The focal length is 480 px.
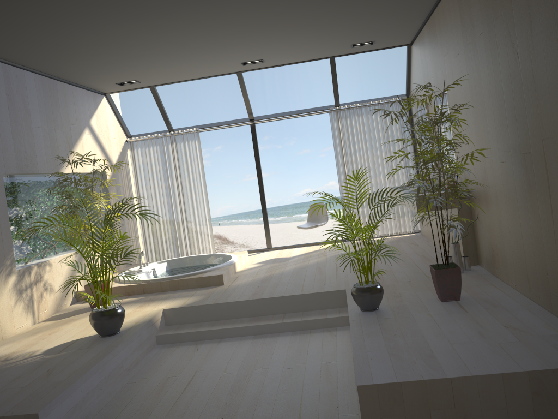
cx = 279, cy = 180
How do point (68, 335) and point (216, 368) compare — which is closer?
point (216, 368)

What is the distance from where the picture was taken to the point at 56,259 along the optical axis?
5.51 meters

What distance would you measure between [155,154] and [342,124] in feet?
9.95

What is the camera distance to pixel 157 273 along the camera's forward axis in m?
6.77

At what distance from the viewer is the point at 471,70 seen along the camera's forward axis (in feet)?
14.0

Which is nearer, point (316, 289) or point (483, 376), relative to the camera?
point (483, 376)

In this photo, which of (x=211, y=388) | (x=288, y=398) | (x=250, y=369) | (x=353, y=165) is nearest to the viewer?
(x=288, y=398)

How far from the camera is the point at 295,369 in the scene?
357 cm

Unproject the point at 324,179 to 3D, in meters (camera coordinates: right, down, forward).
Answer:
(1.68, -0.03, 17.86)

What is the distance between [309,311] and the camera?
15.3 ft

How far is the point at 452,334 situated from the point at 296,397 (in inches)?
42.8

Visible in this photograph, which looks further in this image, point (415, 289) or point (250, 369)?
point (415, 289)

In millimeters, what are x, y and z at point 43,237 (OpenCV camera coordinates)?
(-2631, 636, 5385)

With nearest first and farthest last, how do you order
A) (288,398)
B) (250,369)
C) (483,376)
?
(483,376), (288,398), (250,369)

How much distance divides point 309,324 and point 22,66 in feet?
13.6

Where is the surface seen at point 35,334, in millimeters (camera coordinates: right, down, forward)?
(-2284, 1445, 4528)

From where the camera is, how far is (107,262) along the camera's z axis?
3885 millimetres

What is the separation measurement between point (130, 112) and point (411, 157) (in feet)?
38.5

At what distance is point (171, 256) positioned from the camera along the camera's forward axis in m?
7.78

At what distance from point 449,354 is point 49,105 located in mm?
5143

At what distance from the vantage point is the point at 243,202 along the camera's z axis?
17.9 metres

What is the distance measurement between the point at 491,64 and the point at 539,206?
1200 millimetres

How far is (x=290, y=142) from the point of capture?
1795cm
